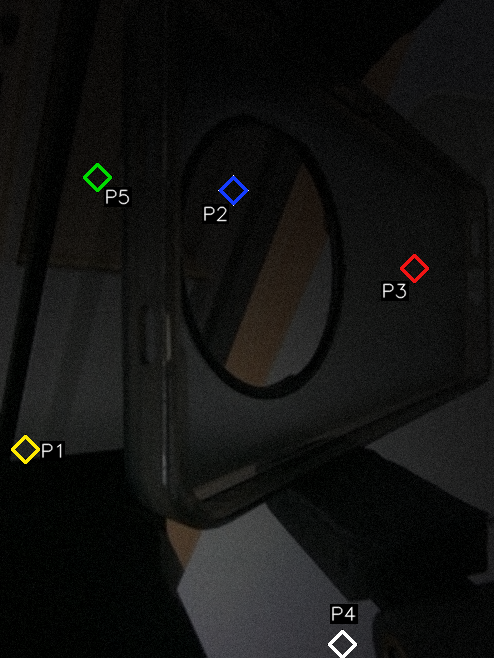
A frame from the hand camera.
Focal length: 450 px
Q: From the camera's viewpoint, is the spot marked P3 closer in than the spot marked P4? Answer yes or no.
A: Yes
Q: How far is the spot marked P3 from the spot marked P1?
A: About 5.8 ft apart.
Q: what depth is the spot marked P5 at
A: Roughly 4.3 ft.
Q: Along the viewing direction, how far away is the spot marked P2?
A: Depth: 5.4 ft.
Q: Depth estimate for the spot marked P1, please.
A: That's 5.3 ft.
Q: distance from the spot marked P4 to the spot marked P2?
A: It's about 4.8 ft.
